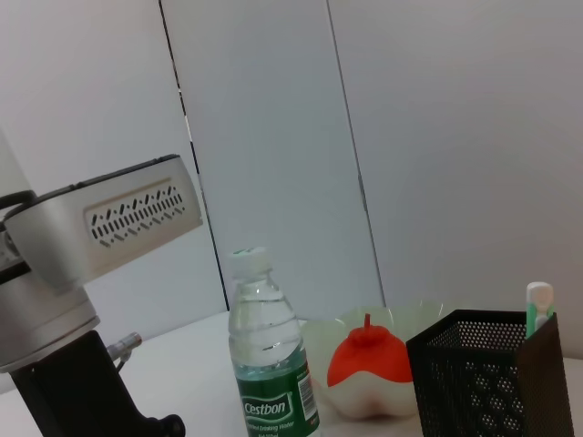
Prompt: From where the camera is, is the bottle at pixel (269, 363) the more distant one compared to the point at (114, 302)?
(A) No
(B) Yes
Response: A

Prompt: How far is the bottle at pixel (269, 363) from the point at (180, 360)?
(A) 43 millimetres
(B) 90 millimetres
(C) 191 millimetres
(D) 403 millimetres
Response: D

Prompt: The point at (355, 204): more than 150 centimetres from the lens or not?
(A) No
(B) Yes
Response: A

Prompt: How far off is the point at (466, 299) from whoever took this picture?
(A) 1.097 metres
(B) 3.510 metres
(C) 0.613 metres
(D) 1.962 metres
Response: C

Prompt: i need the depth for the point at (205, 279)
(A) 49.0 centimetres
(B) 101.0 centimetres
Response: B

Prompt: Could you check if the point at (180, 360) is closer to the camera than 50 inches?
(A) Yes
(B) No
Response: A

